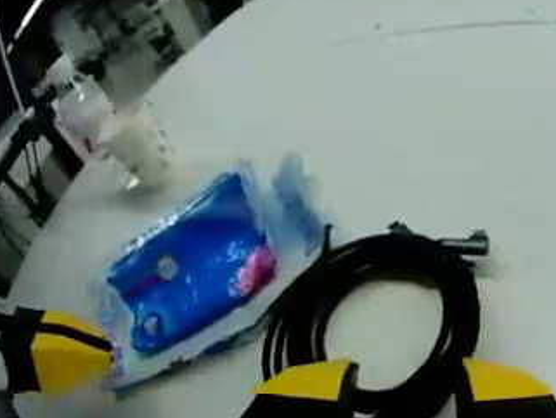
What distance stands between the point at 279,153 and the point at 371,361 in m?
0.203

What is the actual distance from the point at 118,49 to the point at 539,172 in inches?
216.83

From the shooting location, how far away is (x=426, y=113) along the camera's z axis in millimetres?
265

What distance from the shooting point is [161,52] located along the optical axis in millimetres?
4080

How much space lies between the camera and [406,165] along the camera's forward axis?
0.785ft

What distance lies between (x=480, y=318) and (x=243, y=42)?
2.078 ft

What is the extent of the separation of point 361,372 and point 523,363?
0.078 m

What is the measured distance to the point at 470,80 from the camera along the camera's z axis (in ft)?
0.884

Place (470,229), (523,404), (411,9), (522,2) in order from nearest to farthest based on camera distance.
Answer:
(523,404) → (470,229) → (522,2) → (411,9)

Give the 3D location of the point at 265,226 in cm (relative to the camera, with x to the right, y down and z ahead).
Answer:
(-0.9, 1.2, 25.2)

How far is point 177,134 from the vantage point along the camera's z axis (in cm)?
47.0

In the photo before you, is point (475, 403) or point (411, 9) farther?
point (411, 9)

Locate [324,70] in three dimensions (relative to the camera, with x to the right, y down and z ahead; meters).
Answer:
(0.048, -0.158, 0.398)

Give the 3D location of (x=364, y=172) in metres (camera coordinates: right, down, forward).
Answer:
(0.061, -0.026, 0.255)

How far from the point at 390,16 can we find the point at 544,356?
1.524 ft

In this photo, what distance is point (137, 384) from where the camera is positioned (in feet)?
0.761

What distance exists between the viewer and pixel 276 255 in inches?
8.89

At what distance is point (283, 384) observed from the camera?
3.49 inches

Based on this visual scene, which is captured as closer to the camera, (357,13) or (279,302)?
(279,302)

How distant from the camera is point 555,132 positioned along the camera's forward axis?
19.1 cm

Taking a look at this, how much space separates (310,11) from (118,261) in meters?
0.558

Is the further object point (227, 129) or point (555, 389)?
point (227, 129)

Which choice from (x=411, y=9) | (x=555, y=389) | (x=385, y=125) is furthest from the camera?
(x=411, y=9)
